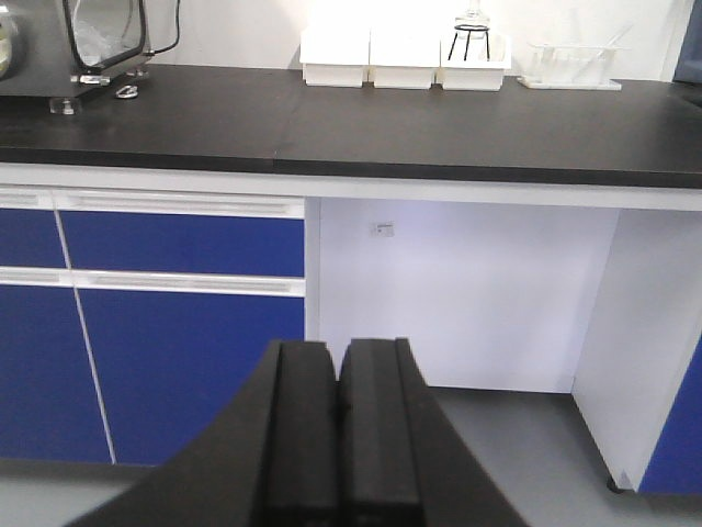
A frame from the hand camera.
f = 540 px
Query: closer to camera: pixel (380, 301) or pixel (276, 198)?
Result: Pixel (276, 198)
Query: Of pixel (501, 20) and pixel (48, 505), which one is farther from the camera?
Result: Pixel (501, 20)
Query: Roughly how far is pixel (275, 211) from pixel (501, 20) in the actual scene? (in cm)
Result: 87.9 centimeters
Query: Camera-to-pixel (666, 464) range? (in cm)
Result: 105.2 centimeters
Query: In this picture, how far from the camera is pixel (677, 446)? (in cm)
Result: 102.5 centimeters
